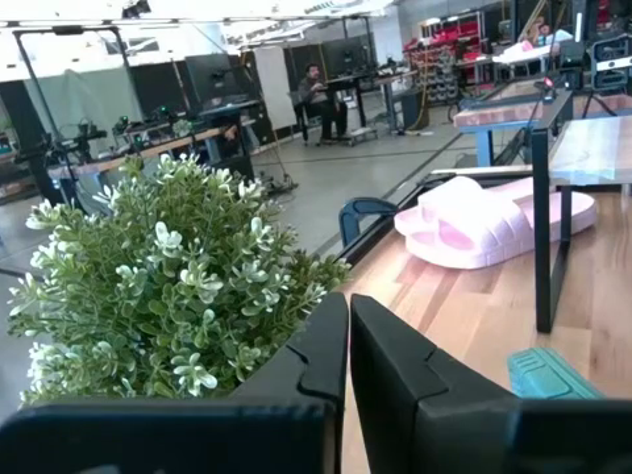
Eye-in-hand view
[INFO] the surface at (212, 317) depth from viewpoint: 20.5 cm.
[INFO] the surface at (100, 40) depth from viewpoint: 400.3 cm.
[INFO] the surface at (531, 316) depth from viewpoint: 40.9 cm.
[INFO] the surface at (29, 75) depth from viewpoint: 361.5 cm.
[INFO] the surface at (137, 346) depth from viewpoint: 21.9 cm.
